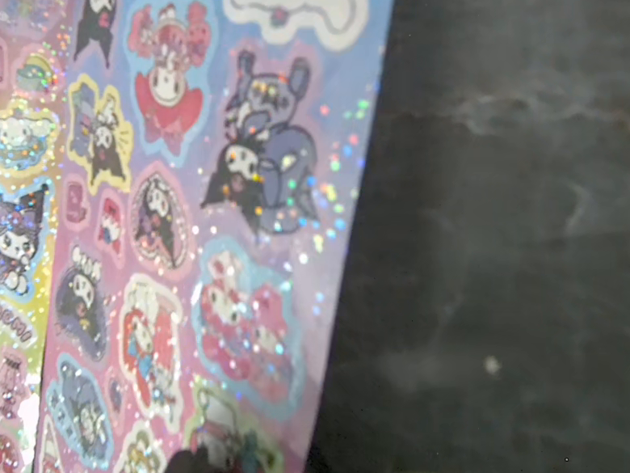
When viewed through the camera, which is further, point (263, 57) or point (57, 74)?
point (57, 74)

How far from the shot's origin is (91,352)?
11.9 centimetres

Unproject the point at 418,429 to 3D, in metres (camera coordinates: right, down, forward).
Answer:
(0.015, 0.027, 0.091)

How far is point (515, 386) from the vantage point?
3.27 inches

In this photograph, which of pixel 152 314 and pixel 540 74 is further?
pixel 152 314

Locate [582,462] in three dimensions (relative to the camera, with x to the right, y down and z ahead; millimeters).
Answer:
(34, 27, 80)

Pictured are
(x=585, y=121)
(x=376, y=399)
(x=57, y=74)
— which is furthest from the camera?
(x=57, y=74)

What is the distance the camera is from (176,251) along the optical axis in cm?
9.8

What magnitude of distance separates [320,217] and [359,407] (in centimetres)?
3.3

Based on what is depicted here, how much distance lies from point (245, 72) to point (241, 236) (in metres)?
0.025

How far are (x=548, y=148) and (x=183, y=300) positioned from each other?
0.063m

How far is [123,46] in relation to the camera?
10.2 cm

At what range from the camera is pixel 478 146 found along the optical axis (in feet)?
0.263

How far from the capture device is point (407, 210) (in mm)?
87

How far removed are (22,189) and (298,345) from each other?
9.1 cm

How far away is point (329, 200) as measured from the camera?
81 millimetres

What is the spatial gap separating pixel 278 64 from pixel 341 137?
0.015m

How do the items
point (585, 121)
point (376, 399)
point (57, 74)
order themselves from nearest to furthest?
point (585, 121) → point (376, 399) → point (57, 74)

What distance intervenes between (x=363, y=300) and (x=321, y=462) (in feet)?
0.083

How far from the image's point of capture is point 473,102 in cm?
8.0

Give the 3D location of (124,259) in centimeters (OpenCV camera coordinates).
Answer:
(-3.9, 0.4, 10.8)

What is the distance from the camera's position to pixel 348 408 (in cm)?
9.7

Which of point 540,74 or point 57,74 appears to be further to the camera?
point 57,74
